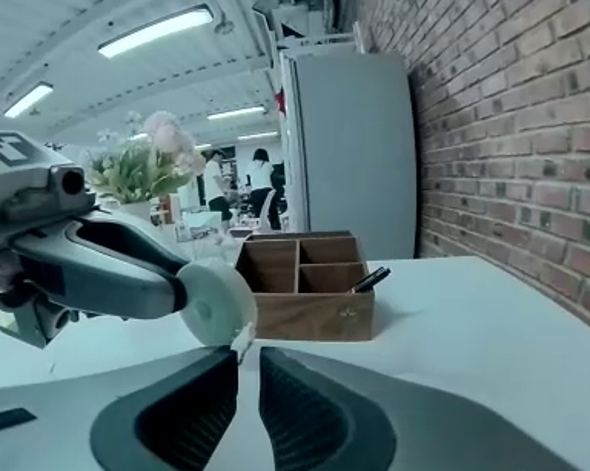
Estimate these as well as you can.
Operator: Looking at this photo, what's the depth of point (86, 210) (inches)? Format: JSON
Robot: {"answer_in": 5.6}
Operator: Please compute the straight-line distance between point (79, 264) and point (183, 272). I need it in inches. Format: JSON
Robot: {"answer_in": 2.2}
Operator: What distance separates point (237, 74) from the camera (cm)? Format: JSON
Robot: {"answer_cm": 316.8}
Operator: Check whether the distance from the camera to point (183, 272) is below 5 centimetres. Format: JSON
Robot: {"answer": false}
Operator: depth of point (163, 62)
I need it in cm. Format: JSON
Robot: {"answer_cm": 259.4}
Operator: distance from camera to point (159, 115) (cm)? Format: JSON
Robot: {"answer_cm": 32.7}
